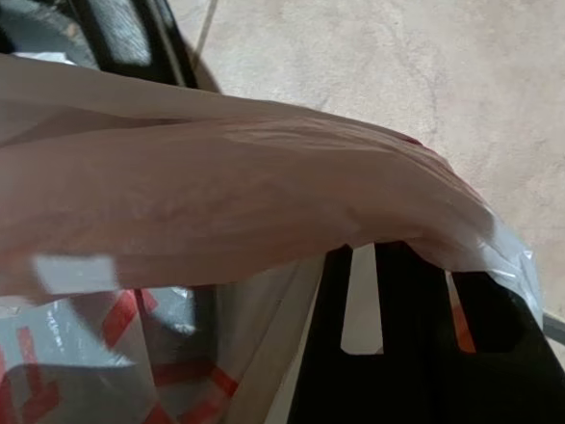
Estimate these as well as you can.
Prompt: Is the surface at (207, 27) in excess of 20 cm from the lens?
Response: Yes.

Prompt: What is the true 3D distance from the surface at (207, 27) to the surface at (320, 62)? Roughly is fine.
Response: 7 cm.

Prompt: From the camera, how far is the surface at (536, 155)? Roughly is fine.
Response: 37 cm.

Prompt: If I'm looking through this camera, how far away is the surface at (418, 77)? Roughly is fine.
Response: 36 cm.

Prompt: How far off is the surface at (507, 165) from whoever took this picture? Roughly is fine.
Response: 37 cm.

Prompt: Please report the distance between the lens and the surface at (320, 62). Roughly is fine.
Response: 36 cm.

